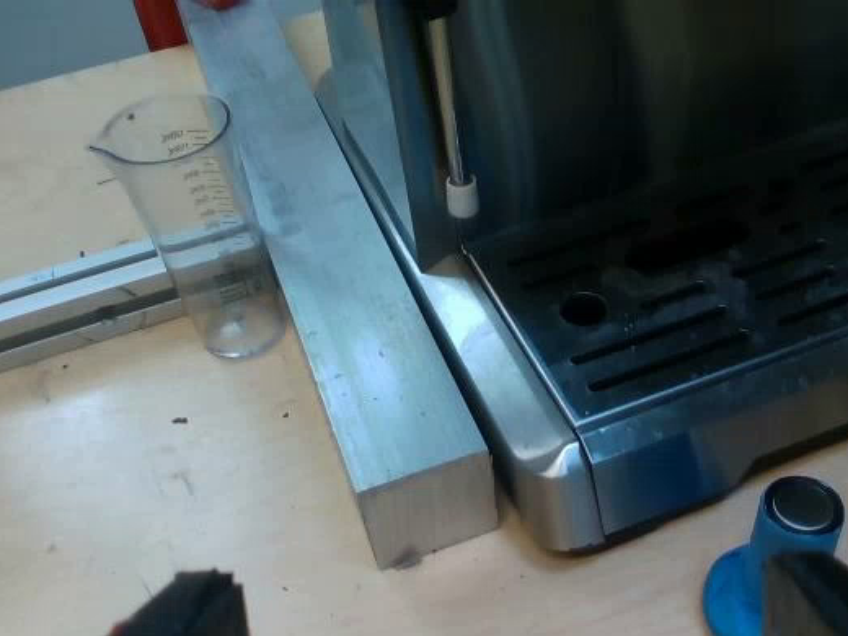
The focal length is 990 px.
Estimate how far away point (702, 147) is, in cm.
43.6
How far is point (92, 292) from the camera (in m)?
0.47
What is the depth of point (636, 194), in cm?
43.6
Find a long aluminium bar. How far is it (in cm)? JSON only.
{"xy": [354, 326], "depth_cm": 40.5}
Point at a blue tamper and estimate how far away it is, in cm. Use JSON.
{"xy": [737, 602], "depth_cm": 34.7}
